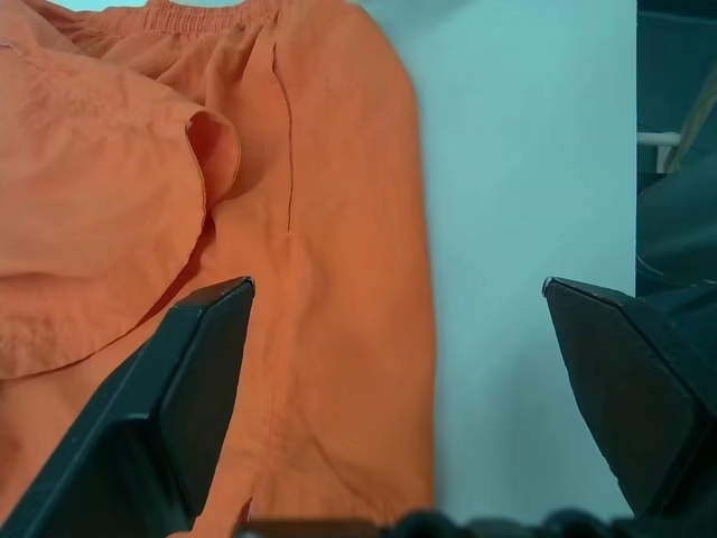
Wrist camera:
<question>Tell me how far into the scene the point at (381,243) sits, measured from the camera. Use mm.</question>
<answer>186</answer>
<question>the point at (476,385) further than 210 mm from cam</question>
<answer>nope</answer>
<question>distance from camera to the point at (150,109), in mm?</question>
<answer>243</answer>
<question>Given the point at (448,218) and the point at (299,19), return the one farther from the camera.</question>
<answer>point at (299,19)</answer>
